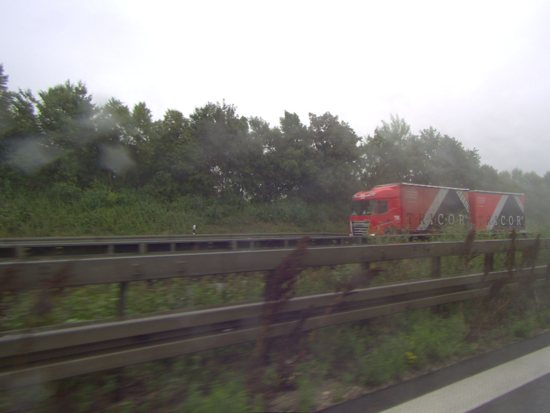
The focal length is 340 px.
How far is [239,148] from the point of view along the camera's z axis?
31.3m

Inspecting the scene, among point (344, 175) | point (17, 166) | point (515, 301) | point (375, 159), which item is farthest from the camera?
point (375, 159)

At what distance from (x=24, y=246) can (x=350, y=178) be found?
3003cm

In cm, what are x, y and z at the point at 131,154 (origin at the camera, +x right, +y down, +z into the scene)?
(-1260, -442, 3012)

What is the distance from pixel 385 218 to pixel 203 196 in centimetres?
1564

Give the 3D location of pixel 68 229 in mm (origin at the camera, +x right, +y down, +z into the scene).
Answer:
(-12963, 1393, 21638)

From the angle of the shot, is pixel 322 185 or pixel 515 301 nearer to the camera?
pixel 515 301

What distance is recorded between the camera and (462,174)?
48666 millimetres

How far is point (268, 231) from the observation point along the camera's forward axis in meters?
28.8

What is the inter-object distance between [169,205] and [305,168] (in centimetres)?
1362

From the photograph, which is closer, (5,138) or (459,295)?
(459,295)

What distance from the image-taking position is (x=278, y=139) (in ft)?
113

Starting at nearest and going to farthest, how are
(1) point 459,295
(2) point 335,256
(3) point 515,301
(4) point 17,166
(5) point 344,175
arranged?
1. (2) point 335,256
2. (1) point 459,295
3. (3) point 515,301
4. (4) point 17,166
5. (5) point 344,175

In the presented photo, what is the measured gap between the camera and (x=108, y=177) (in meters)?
27.5

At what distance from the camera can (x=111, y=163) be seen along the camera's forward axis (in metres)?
28.3

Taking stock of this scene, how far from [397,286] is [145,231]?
22459 mm

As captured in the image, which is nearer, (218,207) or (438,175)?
(218,207)

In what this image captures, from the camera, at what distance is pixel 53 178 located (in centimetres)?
2623

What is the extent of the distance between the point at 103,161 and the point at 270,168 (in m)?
14.5

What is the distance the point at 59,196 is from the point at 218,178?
12577 mm

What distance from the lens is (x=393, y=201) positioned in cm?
2250

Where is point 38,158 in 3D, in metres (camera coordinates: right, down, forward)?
(-17.75, -3.47, 25.94)

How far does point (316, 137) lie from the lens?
37847 millimetres
